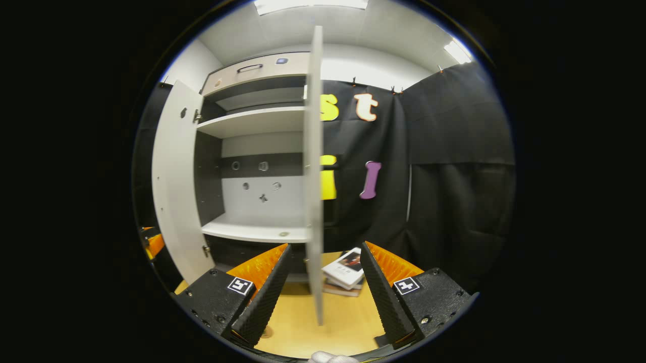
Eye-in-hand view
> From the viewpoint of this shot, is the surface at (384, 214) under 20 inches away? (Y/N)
N.
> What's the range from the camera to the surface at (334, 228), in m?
Somewhere near 0.989 meters.
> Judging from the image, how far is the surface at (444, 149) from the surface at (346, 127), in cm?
Close to 62.3 centimeters.
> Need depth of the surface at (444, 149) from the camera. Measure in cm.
I'd estimate 60.9 centimeters.
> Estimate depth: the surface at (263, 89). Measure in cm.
Somewhere near 43.2 centimeters.
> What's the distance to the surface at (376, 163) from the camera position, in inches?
Looks like 36.6 inches.
